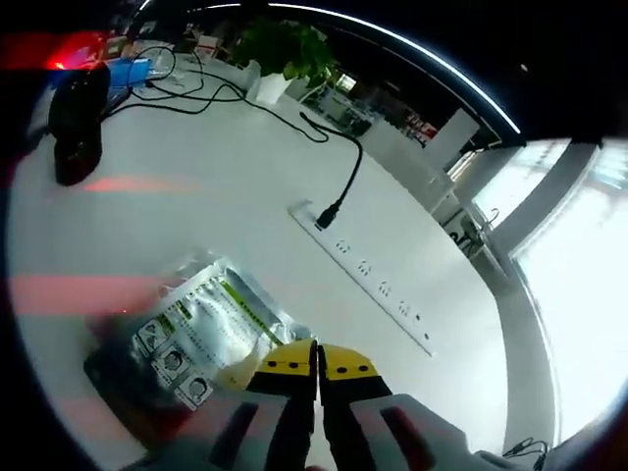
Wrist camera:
Operator: Point to the white table. Format: JSON
Robot: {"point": [196, 196]}
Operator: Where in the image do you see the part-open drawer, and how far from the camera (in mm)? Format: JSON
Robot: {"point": null, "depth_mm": null}
Operator: Give the depth of the spot at pixel x=207, y=150 relative to the camera. In mm, please. Format: JSON
Robot: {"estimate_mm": 254}
Operator: From the camera's point of view, is the spot at pixel x=476, y=162 or the spot at pixel x=487, y=260 farther away? Format: JSON
Robot: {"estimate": "spot at pixel x=476, y=162"}
